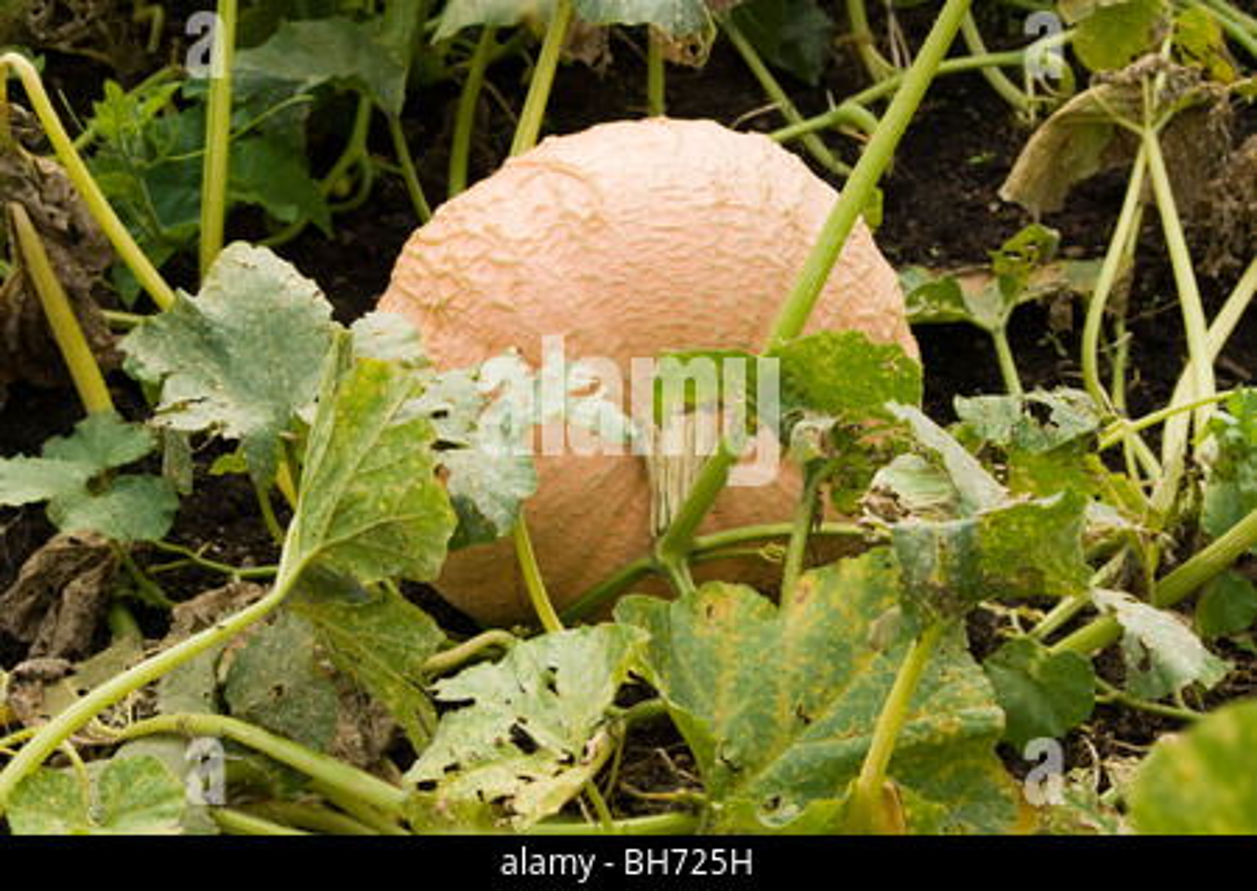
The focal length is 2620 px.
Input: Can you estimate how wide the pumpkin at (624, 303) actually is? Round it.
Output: Approx. 0.4 metres
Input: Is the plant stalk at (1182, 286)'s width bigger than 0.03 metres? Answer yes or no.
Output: No
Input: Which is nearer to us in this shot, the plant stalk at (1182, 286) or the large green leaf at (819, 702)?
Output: The large green leaf
